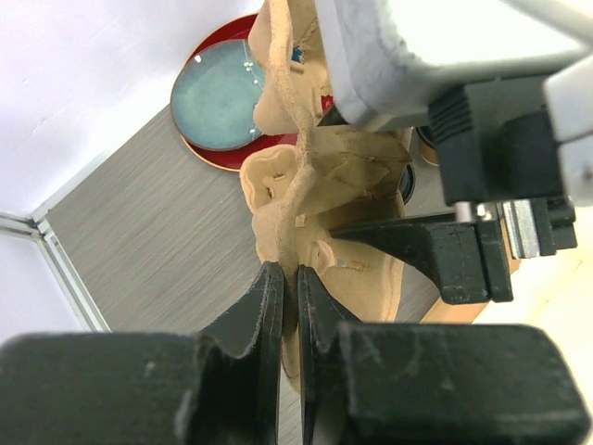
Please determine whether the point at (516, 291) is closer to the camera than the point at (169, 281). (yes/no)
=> Yes.
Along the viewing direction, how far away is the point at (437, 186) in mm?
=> 545 mm.
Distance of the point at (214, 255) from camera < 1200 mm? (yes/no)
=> Yes.
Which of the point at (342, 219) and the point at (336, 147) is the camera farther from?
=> The point at (342, 219).
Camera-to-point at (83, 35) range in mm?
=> 530 mm.
